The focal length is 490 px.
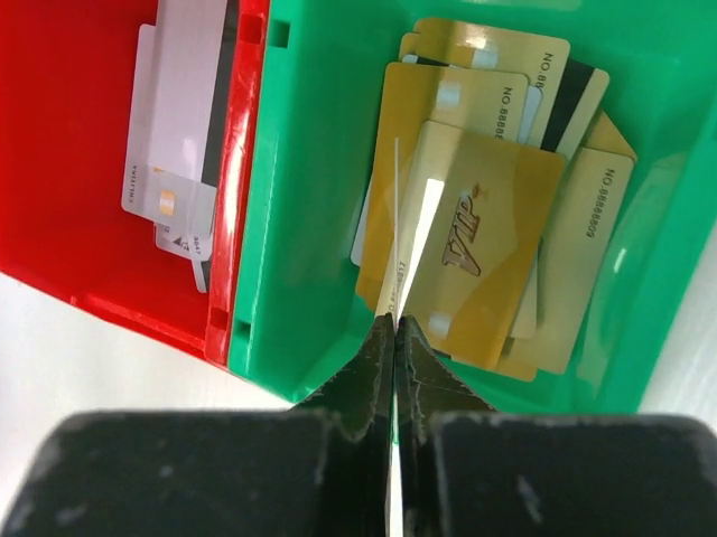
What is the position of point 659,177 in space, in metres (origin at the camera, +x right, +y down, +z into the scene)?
(0.089, -0.027, 0.135)

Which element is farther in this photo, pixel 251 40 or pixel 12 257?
pixel 12 257

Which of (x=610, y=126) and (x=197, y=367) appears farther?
(x=197, y=367)

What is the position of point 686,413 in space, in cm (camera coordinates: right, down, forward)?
(13.1, 5.8, 18.1)

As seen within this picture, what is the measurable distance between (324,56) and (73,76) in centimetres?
12.5

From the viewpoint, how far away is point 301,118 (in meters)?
0.143

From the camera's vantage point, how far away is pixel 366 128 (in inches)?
7.34

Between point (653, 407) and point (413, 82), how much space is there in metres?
0.161

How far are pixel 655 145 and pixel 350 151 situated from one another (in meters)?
0.106

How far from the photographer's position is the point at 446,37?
174mm

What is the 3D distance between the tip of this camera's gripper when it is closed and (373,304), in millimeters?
61

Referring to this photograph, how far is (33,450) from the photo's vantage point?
374 mm

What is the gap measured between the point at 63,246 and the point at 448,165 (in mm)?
175

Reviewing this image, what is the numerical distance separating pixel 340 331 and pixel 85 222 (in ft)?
0.418

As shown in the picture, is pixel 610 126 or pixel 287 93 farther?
pixel 610 126

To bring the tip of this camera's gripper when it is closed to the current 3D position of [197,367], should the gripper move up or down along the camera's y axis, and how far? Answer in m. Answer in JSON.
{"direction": "down", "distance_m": 0.039}

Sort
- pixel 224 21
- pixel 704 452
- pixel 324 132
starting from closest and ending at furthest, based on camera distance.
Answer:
pixel 704 452 < pixel 324 132 < pixel 224 21

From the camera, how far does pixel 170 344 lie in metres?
0.232

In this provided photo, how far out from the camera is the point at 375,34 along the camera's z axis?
0.549 ft

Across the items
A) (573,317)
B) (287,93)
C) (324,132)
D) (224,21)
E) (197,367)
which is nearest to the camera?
(287,93)

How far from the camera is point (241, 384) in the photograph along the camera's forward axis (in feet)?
0.899

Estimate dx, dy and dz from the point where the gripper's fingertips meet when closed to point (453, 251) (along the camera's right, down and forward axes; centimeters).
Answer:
(2.5, -2.4, 3.6)

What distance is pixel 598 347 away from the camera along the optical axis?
5.55 inches

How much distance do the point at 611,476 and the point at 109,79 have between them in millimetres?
246

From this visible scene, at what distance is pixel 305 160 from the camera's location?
0.498 ft

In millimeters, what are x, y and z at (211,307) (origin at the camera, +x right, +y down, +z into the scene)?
(-48, 13, 165)

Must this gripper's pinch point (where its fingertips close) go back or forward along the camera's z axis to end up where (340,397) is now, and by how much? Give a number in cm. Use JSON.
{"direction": "back", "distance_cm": 6.4}
